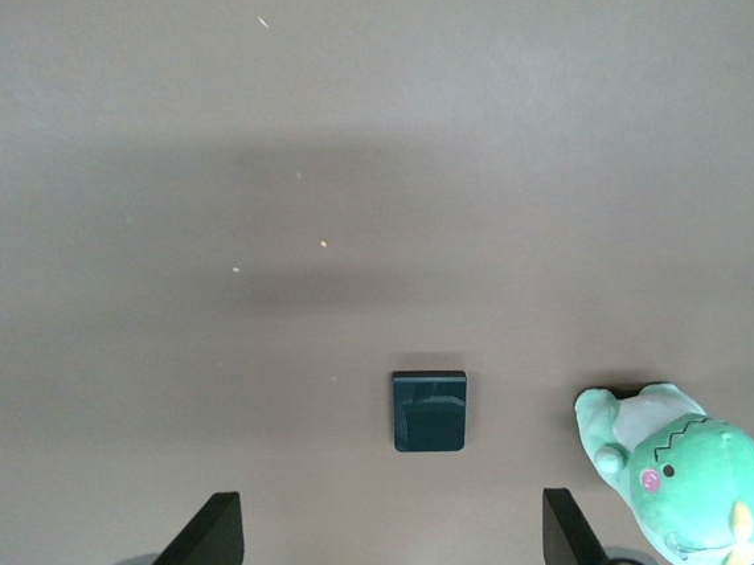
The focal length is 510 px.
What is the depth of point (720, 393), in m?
0.512
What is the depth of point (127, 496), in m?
0.542
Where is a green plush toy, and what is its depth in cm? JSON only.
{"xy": [697, 483], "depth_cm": 35.3}
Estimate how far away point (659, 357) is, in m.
0.497
